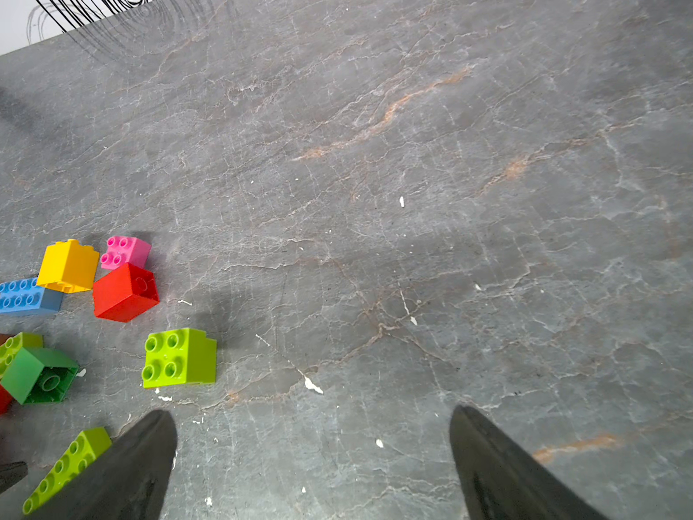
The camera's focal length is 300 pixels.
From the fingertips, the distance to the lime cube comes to 12.7 cm.
